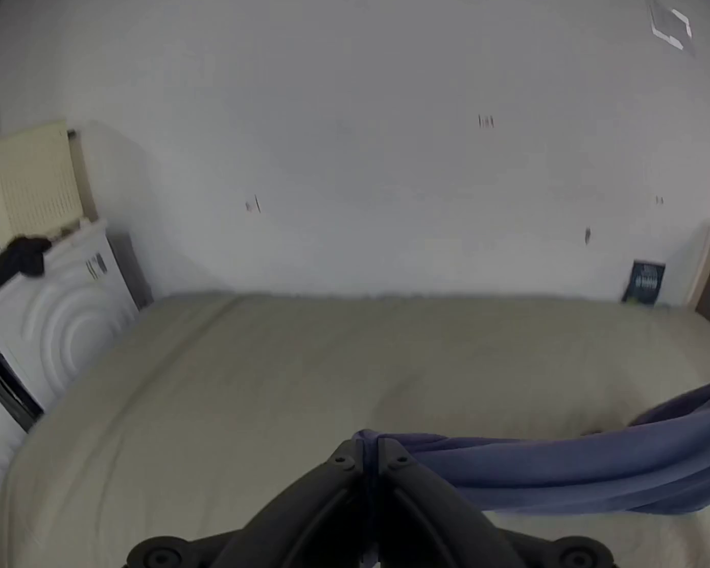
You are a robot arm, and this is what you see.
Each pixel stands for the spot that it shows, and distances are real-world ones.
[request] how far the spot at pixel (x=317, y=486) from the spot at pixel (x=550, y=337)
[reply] Approximately 67.2 centimeters
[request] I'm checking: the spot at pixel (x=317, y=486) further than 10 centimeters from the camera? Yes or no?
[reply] No
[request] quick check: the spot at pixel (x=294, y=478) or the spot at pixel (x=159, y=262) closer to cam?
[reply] The spot at pixel (x=294, y=478)
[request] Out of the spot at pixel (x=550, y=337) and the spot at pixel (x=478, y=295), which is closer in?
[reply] The spot at pixel (x=550, y=337)
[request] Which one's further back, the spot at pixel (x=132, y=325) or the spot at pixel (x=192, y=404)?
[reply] The spot at pixel (x=132, y=325)
